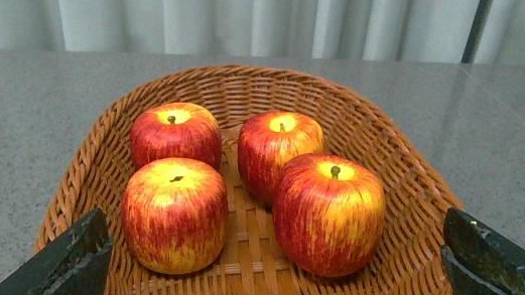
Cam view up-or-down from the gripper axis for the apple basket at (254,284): Down.
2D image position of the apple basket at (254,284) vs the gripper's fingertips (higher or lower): Lower.
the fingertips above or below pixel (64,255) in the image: Above.
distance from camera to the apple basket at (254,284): 0.252 metres.
